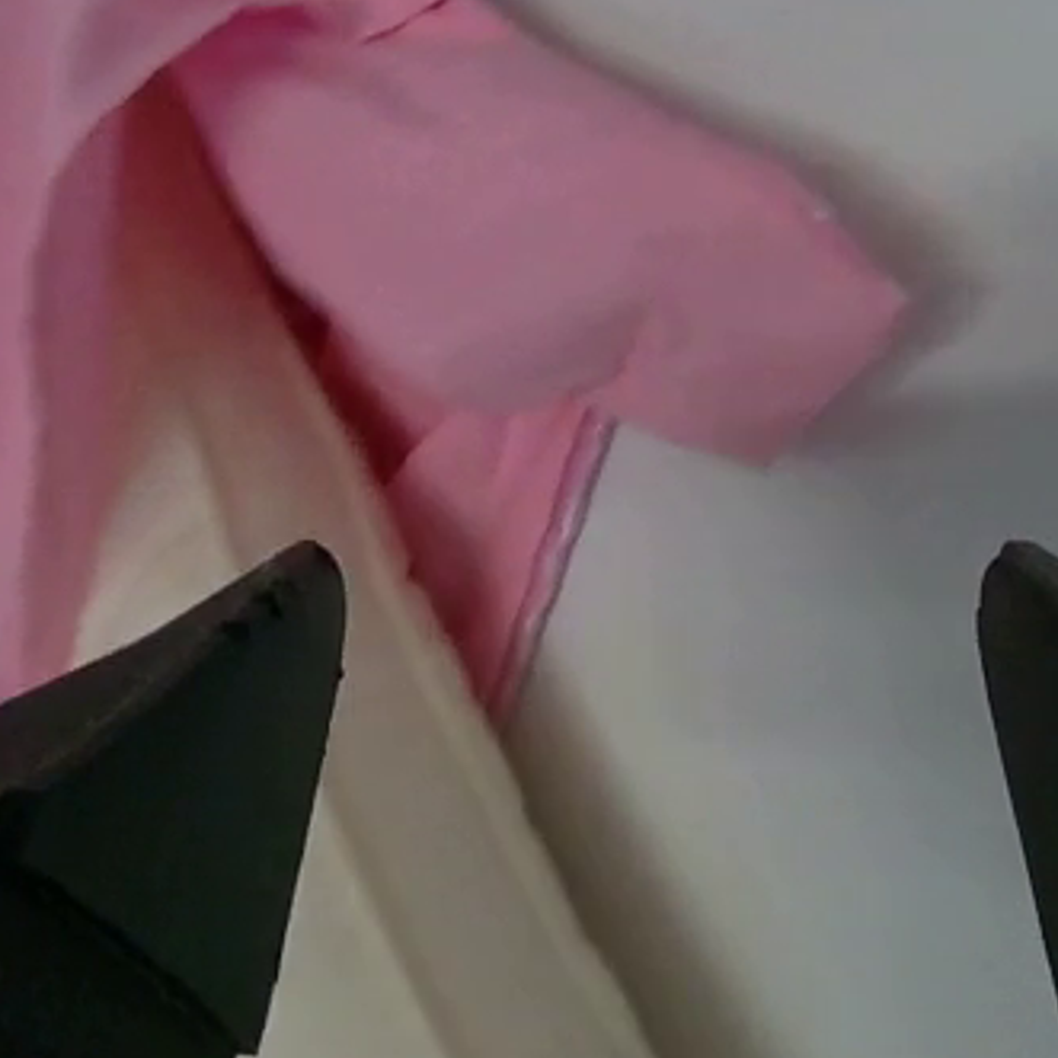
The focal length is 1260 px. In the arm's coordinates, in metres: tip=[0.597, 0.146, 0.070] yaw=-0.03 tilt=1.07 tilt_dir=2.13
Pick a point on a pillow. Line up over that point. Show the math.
Pillow: pixel (445, 1002)
Going straight down, the gripper lands at: (1010, 505)
Gap right in the picture ≈ -0.082 m
Gap up in the picture ≈ -0.092 m
Picture right, in the arm's axes = (cos(yaw), sin(yaw)) = (cos(-0.03), sin(-0.03)) = (1.000, -0.030)
Picture up, in the arm's axes = (-sin(yaw), cos(yaw)) = (0.030, 1.000)
Move = gap right * picture right + gap up * picture up = -0.082 * (1.000, -0.030) + (-0.092) * (0.030, 1.000) = (-0.085, -0.090) m
Goal = tip + move = (0.597, 0.146) + (-0.085, -0.090) = (0.512, 0.056) m
Distance to move = sqrt((-0.085)^2 + (-0.090)^2) = 0.124 m
Lined up before the move (within 0.02 m)? 0.124 >= 0.02, so no
